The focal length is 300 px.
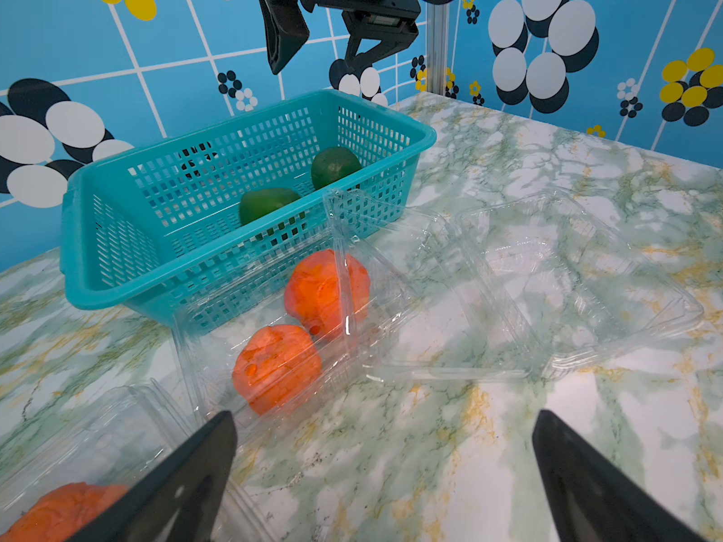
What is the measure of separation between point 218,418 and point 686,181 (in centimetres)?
58.9

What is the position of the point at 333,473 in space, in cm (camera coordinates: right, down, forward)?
(-1.9, 13.5, 22.6)

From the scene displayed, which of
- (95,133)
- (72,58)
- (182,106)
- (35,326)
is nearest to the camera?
(35,326)

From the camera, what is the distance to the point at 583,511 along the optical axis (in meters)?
0.076

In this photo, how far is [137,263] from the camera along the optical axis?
338 millimetres

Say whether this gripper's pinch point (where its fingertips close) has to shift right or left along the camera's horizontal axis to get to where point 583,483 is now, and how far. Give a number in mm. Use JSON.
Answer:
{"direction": "right", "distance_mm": 48}

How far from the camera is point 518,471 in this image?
0.209m

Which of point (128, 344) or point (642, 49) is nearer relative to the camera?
point (128, 344)

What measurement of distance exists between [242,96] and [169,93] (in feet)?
0.371

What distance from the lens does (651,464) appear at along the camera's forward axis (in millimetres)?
198

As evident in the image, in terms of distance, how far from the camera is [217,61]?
1.603 ft

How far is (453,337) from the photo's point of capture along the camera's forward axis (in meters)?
0.283

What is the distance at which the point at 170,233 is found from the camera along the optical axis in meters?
0.435

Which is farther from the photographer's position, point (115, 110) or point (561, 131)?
point (561, 131)

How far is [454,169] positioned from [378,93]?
0.347m

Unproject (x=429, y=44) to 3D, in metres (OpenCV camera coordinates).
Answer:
(0.170, -0.531, 0.723)

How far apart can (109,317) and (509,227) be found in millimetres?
475

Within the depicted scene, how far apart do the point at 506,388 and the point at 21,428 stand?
0.408 meters

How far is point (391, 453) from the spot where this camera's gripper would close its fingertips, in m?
0.153

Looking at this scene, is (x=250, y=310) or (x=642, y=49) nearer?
(x=250, y=310)

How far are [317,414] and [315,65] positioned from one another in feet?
1.957

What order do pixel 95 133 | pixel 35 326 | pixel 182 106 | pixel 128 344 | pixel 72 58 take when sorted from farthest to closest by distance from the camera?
pixel 182 106 → pixel 95 133 → pixel 72 58 → pixel 35 326 → pixel 128 344

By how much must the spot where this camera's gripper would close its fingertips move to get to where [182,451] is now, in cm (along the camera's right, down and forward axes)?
(-4.9, -0.4, -1.9)

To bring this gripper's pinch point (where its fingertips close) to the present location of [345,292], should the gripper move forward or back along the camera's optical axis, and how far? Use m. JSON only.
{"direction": "forward", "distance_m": 0.164}

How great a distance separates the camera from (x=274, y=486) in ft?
0.742

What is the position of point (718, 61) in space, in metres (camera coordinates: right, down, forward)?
(0.520, -0.285, 0.395)

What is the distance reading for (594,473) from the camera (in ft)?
0.228
